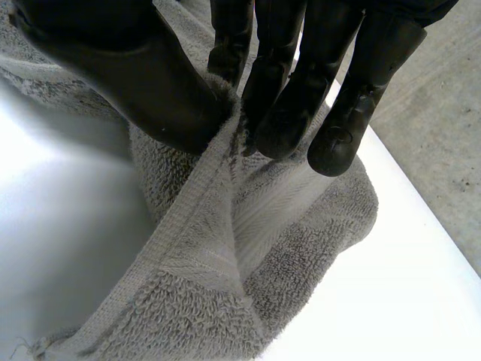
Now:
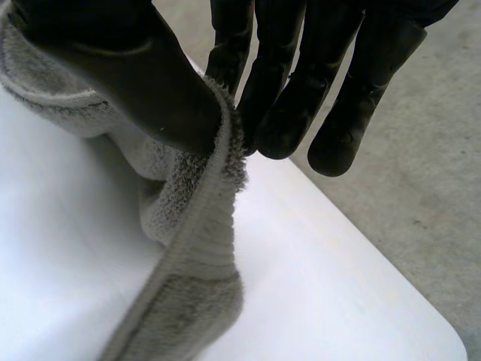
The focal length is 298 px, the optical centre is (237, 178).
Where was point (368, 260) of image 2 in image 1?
out of view
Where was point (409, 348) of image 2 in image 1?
out of view
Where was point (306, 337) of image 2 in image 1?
out of view
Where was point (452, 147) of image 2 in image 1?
out of view
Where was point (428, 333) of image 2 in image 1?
out of view
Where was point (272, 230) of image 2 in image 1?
[392, 241]
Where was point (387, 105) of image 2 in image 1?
out of view
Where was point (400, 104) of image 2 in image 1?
out of view
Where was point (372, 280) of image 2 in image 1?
out of view
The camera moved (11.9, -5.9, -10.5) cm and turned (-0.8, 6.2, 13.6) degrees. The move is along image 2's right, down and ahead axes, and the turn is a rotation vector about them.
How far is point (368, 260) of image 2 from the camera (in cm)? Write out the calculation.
Same point in image 1: out of view, so can't triangulate
Depth: about 62.5 cm
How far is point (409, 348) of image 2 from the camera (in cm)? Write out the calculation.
Same point in image 1: out of view, so can't triangulate
Depth: about 49.7 cm
